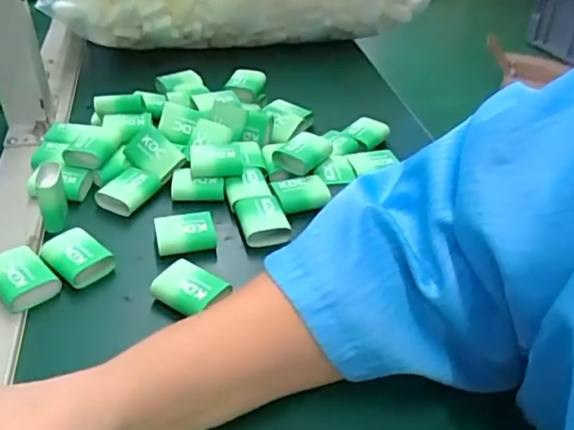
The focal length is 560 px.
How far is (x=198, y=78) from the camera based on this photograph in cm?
60.5

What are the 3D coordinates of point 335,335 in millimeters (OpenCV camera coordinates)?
(24, 61, 286)

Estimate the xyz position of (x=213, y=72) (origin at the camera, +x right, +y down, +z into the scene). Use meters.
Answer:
(-0.094, -0.179, 0.710)

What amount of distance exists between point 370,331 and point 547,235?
9.7 centimetres

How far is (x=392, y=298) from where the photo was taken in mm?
297

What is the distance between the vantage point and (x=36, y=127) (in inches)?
20.51

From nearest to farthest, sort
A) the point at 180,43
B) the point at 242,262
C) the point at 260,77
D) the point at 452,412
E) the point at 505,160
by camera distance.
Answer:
the point at 505,160, the point at 452,412, the point at 242,262, the point at 260,77, the point at 180,43

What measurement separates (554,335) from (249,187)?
0.260 m

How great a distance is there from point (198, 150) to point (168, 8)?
0.236 metres

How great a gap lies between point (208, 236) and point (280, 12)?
355mm

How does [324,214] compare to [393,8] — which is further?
[393,8]

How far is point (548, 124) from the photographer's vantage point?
26.1cm

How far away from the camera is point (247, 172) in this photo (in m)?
0.458

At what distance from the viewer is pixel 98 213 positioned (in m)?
0.438

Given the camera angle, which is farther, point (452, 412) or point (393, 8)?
point (393, 8)

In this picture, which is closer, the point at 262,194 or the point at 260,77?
the point at 262,194

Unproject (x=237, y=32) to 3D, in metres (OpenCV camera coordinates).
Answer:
(-0.059, -0.216, 0.665)

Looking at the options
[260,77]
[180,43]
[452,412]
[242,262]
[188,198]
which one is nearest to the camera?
[452,412]

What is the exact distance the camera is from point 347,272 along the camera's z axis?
289mm

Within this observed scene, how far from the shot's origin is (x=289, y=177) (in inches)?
18.21

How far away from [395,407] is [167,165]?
0.849ft

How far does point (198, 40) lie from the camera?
663 mm

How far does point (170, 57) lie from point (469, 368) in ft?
1.698
